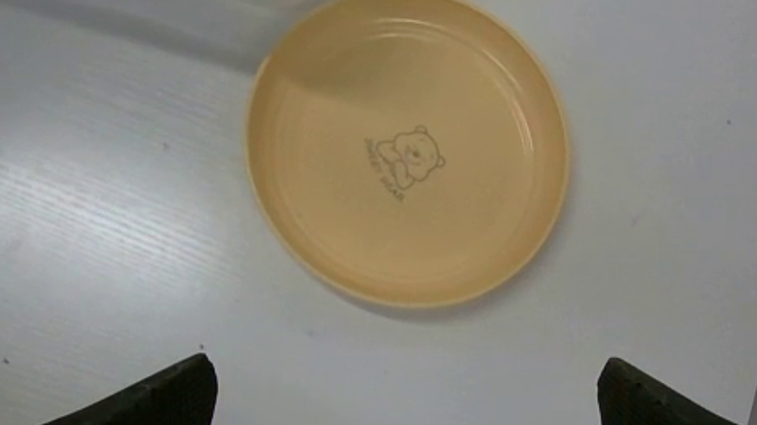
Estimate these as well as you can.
How much more must the gripper move forward for its fingers to be level with the tan plate at (407, 141)?
1) 0.122 m
2) 0.253 m
=> 2
